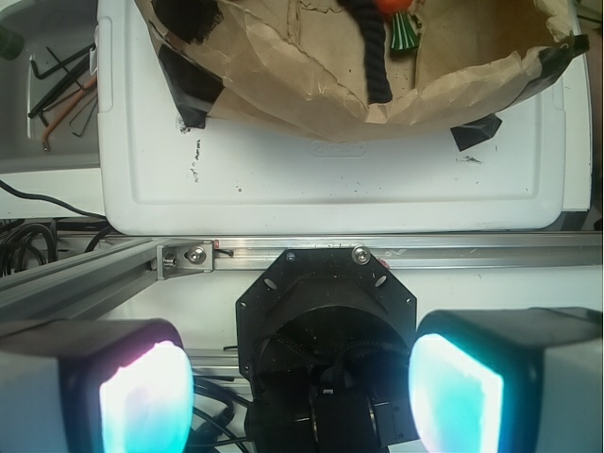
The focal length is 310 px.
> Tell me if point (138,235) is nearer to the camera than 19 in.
Yes.
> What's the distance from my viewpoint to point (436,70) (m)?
It's about 0.272 m away.
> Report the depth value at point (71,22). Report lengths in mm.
302 mm.
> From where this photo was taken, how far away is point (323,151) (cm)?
Close to 28.2 cm.
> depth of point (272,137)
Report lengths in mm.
Its depth is about 282 mm.
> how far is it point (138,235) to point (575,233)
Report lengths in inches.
16.8 in or so.
